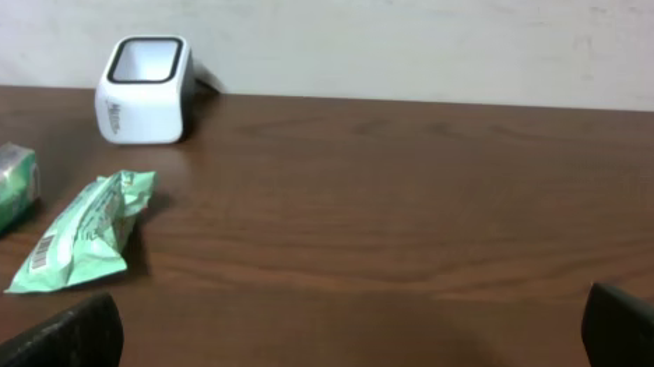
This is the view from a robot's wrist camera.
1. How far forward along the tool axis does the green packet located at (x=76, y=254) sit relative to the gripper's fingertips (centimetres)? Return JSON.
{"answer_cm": 17.3}
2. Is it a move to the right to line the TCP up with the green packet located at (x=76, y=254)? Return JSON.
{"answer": false}
